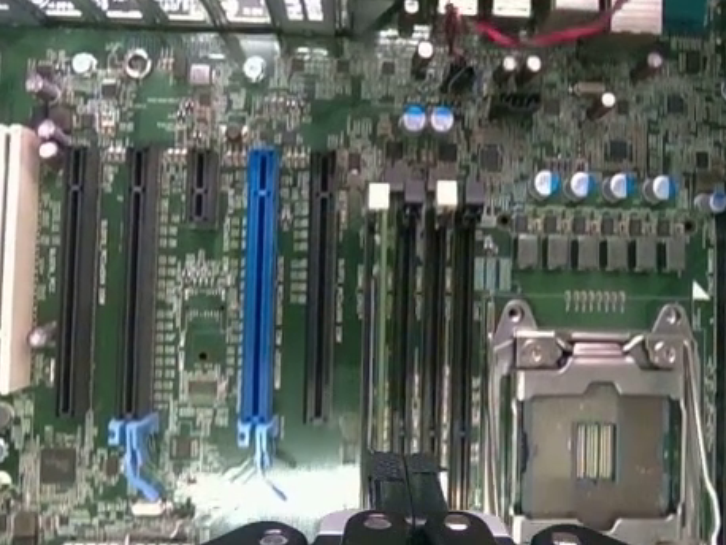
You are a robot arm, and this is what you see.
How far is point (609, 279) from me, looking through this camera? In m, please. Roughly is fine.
0.22 meters from the camera.
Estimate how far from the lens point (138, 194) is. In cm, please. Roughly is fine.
21 centimeters or so.
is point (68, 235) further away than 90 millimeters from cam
yes
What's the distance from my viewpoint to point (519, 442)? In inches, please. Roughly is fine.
Point (519, 442) sits about 9 inches away.
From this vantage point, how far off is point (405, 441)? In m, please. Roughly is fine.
Roughly 0.22 meters.
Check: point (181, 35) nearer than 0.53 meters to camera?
yes
